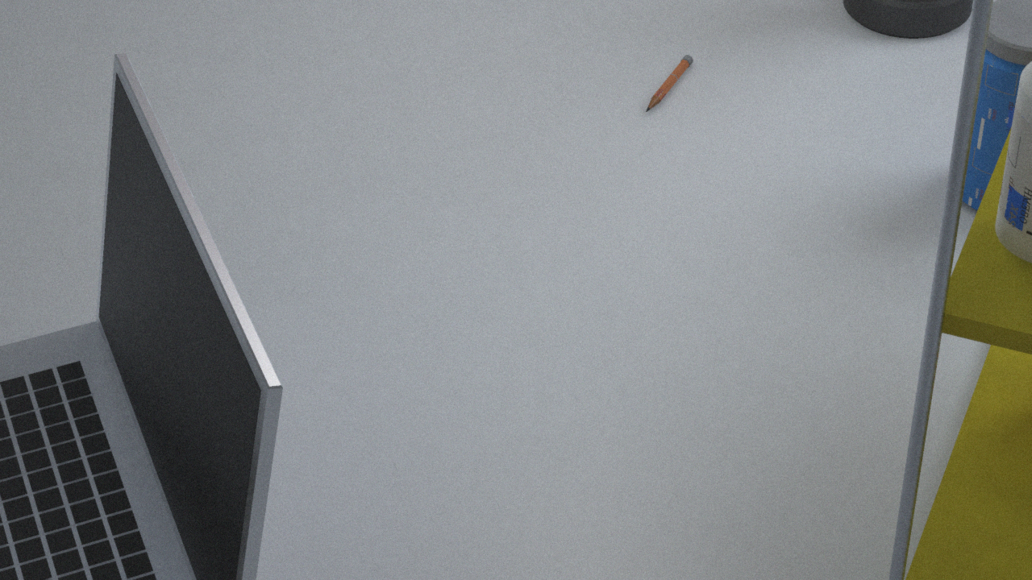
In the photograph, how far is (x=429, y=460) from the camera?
1234mm

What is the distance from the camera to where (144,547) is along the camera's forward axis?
1.16 m

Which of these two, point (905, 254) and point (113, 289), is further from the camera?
point (905, 254)

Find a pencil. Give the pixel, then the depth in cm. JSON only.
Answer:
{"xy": [670, 81], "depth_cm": 155.5}

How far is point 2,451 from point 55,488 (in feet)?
0.17

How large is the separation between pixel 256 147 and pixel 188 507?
0.45 m

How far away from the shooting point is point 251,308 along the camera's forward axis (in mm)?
1357

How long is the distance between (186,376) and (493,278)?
321mm

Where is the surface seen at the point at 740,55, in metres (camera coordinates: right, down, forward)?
(0.186, -0.194, 1.598)

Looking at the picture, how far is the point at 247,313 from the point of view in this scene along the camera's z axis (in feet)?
3.33

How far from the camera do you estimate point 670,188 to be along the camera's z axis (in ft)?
4.78

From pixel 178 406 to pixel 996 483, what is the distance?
0.50 m

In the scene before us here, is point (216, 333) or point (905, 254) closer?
point (216, 333)

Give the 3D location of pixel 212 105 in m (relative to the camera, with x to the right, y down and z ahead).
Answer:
(-0.246, -0.150, 1.559)

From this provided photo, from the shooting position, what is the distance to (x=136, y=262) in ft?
3.95

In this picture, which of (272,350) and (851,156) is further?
(851,156)

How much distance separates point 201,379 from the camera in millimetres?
1084

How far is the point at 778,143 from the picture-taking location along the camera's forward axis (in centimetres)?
149.8
